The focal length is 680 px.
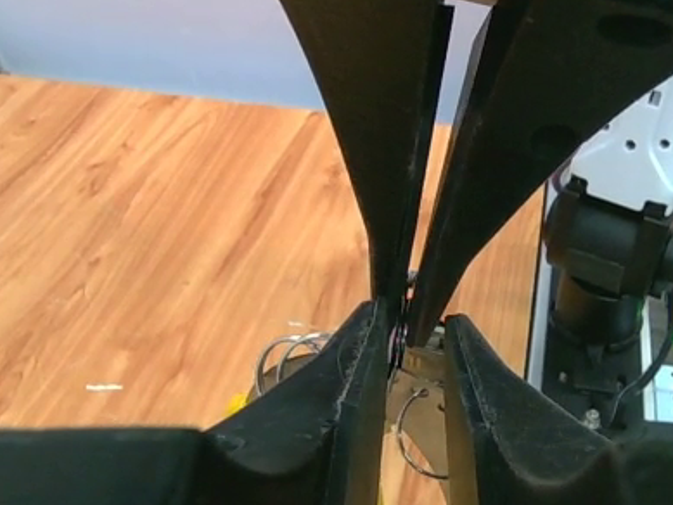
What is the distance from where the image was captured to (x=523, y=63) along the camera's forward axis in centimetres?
7.9

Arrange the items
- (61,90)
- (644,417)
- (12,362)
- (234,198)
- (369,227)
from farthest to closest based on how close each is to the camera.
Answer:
(61,90) → (234,198) → (12,362) → (644,417) → (369,227)

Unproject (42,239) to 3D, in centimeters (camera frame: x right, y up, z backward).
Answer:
(-25.8, 1.2, -62.8)

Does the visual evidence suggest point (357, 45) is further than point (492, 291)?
No

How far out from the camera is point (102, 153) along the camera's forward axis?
716 mm

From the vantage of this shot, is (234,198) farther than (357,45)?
Yes

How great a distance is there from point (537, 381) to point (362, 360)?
1.321 ft

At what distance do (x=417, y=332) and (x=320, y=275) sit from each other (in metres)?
0.416

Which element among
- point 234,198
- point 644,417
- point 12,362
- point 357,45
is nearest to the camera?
point 357,45

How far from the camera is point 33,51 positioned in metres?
0.886

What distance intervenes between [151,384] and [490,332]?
0.827 ft

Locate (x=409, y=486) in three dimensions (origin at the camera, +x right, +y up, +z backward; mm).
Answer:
(47, -149, -429)

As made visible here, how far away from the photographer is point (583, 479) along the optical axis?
3.4 cm

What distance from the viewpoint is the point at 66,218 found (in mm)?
646

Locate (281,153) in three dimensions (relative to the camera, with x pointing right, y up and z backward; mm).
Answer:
(-54, 101, -696)

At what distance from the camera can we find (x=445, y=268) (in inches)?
5.19

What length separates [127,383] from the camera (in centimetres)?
50.8

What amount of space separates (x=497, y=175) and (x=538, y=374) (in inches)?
15.98

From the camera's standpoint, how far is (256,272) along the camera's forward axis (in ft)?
1.890

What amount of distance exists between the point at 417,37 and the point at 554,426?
0.050 metres

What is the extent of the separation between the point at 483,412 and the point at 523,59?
4.4cm

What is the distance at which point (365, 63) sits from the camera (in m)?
0.088

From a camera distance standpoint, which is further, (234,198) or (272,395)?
(234,198)
